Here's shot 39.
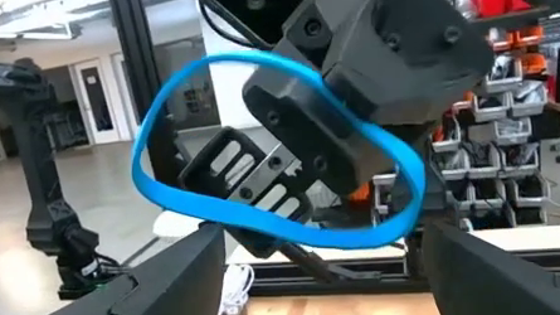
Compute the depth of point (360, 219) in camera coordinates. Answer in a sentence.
Seen from the camera, point (360, 219) lies at a depth of 2.56 m.

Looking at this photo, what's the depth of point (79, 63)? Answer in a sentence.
Relative to the camera, point (79, 63) sits at a depth of 5.28 m.

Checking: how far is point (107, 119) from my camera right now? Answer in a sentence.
The z-distance from the camera to point (107, 119) is 5.43 m.

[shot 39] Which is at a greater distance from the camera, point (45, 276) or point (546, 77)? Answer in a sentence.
Of point (45, 276) and point (546, 77), the one sitting further away is point (45, 276).

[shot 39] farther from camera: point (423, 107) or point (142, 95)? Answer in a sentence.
Checking point (423, 107) against point (142, 95), the farther from the camera turns out to be point (142, 95).

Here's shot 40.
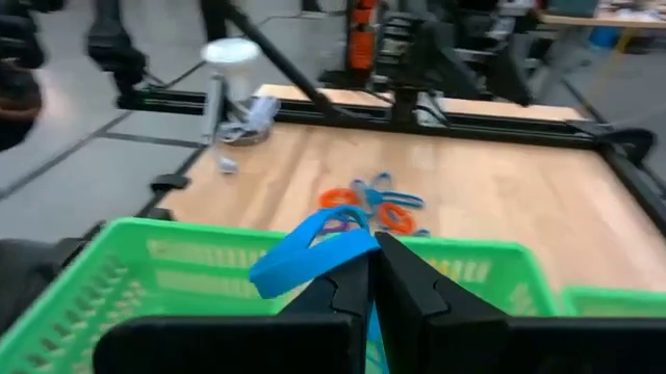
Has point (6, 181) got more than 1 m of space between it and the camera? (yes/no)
yes

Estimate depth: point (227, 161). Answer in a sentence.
The picture puts point (227, 161) at a depth of 0.57 m.

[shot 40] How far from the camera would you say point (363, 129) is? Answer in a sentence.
The camera's distance to point (363, 129) comes out to 0.68 m.

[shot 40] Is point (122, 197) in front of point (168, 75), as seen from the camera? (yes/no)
yes

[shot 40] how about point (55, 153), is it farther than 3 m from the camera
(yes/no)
no

